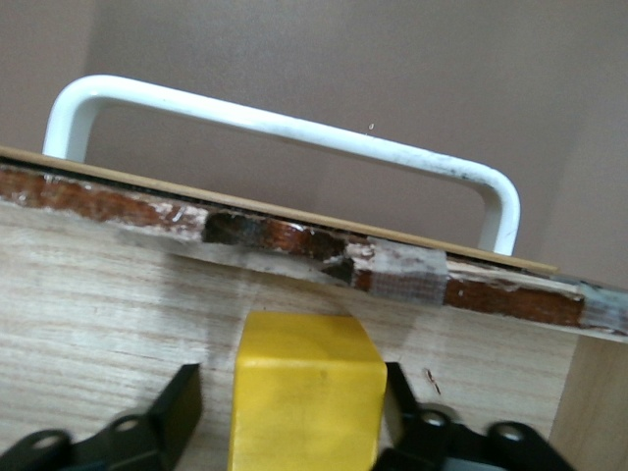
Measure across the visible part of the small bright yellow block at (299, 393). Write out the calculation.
Real size ≈ 4.6 cm
Edges: (233, 390), (382, 398)
Size in pixels = √((382 − 233)² + (398 − 390)²) = 149 px
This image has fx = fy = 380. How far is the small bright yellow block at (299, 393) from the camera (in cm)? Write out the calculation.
Distance = focal length × real size / size in pixels = 380 × 4.6 / 149 = 11.7 cm
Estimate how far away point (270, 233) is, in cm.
10.7
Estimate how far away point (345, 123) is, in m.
0.273
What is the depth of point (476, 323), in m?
0.171
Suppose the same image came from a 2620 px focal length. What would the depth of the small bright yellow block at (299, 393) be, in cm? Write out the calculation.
Distance = focal length × real size / size in pixels = 2620 × 4.6 / 149 = 80.9 cm
